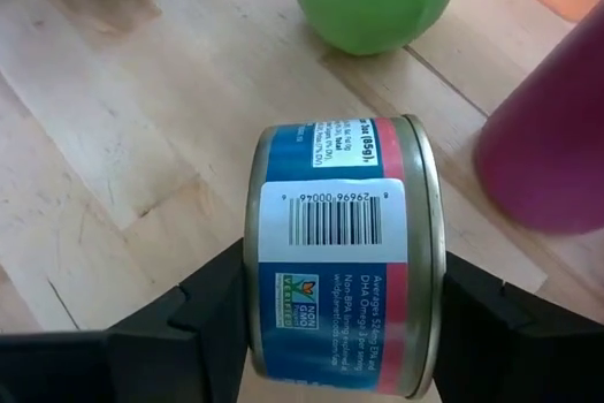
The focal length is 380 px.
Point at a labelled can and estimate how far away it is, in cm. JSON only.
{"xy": [345, 220], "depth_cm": 8.3}
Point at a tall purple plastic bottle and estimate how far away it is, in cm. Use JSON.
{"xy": [573, 151], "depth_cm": 12.7}
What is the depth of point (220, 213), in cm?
17.2
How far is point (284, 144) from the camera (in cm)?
9.7
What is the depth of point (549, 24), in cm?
22.0
